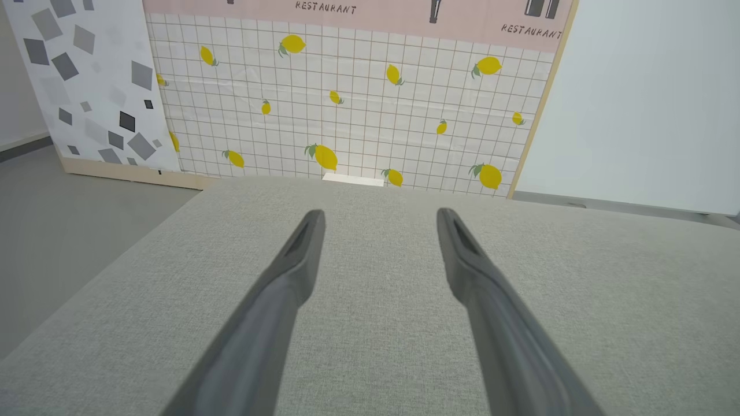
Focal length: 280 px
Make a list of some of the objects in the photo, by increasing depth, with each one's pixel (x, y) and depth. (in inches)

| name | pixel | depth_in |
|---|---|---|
| lemon print backdrop board | [422, 95] | 34.5 |
| white patterned board | [89, 63] | 34.9 |

